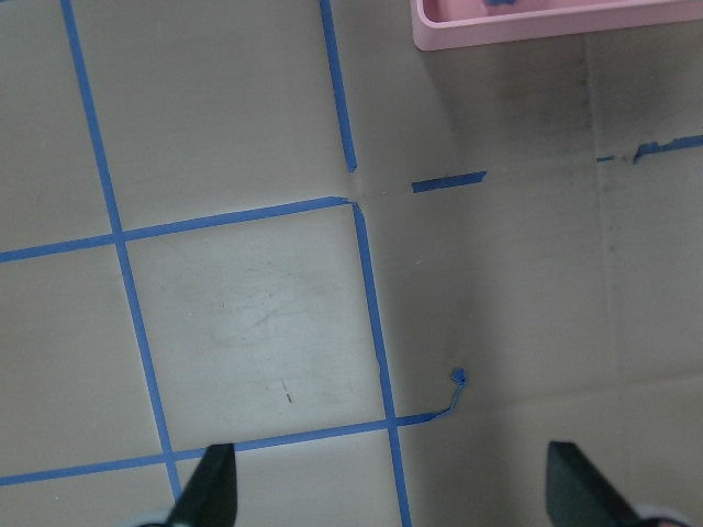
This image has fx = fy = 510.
How far do the fingertips need to slide left or right to match up with the box located at (x=550, y=33)? -> Right by 16.2 centimetres
In the direction the gripper is pointing, how far off is the box located at (x=550, y=33)? -> About 31.5 centimetres
